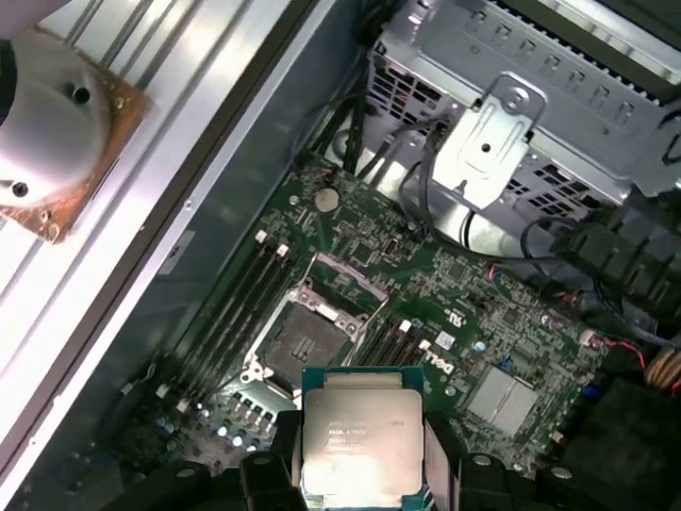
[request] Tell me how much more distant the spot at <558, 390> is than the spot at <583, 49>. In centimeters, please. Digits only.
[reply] 7.5
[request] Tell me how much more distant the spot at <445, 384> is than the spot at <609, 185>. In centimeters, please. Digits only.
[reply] 7.6
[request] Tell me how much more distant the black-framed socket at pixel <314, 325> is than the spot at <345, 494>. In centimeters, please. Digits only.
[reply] 19.8
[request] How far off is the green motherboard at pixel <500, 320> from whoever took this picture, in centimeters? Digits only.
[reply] 35.0
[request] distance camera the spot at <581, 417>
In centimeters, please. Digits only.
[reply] 33.8
